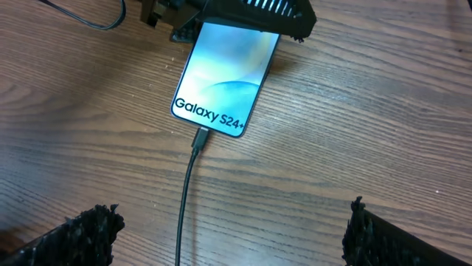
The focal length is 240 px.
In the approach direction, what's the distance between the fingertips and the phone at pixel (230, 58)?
Roughly 17.7 cm.
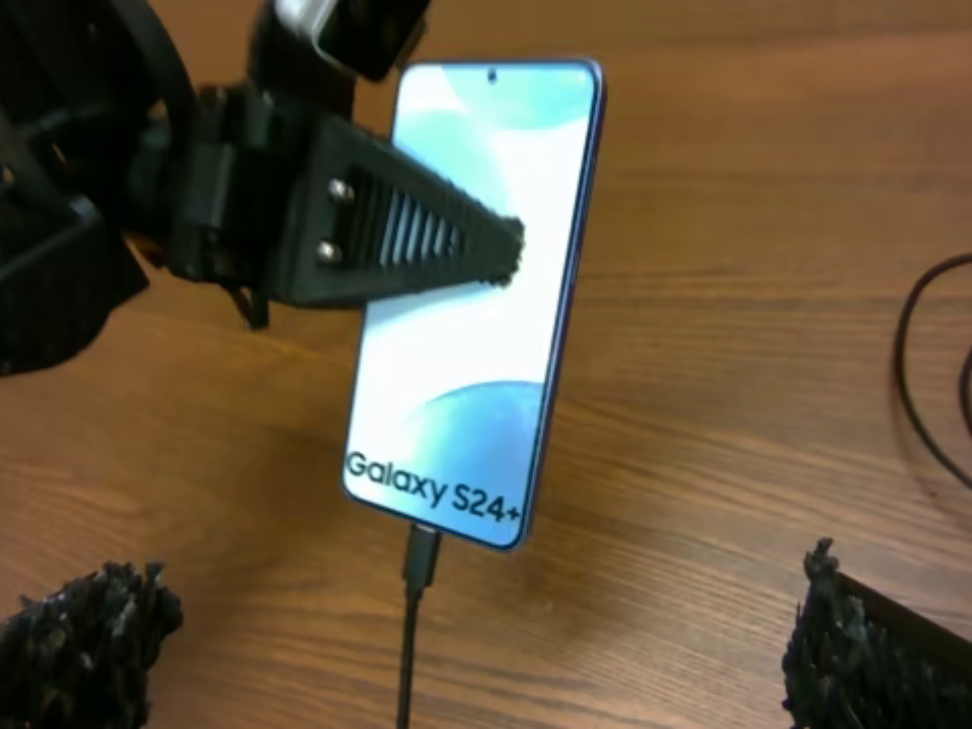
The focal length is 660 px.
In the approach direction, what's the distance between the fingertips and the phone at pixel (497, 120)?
Roughly 15.4 cm.
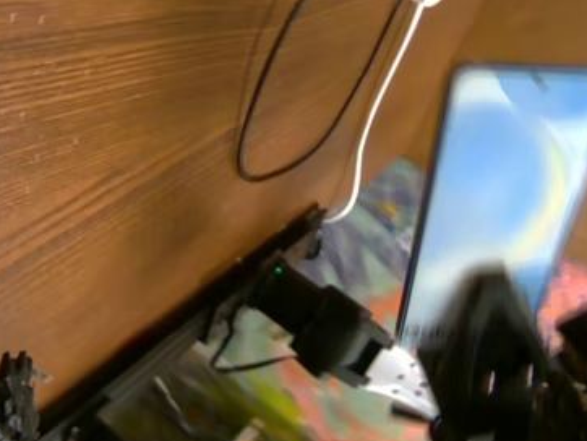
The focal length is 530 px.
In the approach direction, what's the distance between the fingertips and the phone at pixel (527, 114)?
Roughly 14.8 cm.
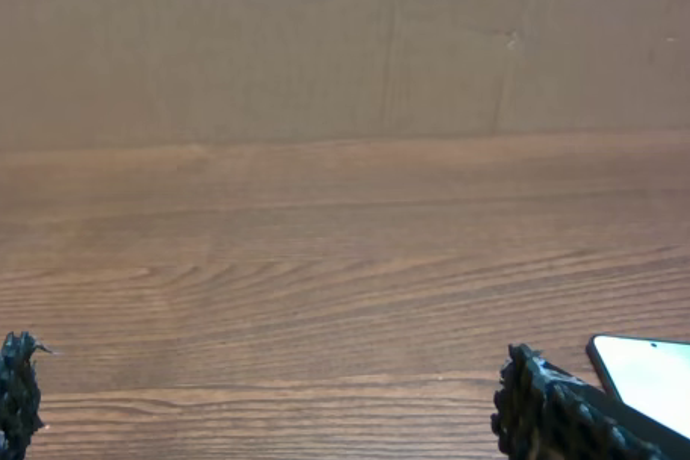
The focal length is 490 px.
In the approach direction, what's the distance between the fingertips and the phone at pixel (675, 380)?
Roughly 14.0 cm.
